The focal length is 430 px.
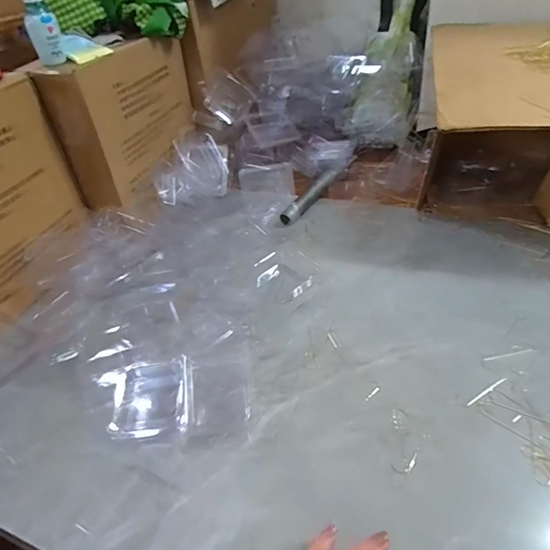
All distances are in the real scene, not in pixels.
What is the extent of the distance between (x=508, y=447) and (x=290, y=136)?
591mm

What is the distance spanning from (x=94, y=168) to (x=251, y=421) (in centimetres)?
44.0

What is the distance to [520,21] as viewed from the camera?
737mm

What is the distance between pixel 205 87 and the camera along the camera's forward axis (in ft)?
2.56

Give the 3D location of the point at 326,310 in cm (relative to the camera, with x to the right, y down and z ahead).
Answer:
(6.5, 4.4, 55.0)

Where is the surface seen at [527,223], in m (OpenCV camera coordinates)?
(0.380, -0.080, 0.655)

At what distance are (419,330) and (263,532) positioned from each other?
0.28 metres

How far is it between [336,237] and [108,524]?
0.47 metres

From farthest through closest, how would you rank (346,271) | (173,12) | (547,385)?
(173,12)
(346,271)
(547,385)

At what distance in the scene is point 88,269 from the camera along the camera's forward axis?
1.980 ft

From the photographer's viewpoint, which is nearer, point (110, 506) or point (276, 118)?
point (110, 506)

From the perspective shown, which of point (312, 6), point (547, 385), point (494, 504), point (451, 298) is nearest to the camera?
point (494, 504)

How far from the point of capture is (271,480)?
0.39 metres

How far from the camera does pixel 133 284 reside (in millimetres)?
585

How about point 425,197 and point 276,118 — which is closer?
point 425,197

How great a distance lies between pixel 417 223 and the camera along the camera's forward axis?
668mm

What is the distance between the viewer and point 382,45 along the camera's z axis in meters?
0.84

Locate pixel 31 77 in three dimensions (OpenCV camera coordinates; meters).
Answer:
(-0.329, -0.266, 0.552)

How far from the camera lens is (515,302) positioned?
525 millimetres

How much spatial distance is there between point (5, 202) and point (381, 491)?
557mm

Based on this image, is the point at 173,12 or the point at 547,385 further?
the point at 173,12

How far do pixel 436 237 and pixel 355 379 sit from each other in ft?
0.93

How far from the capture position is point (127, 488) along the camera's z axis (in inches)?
15.63
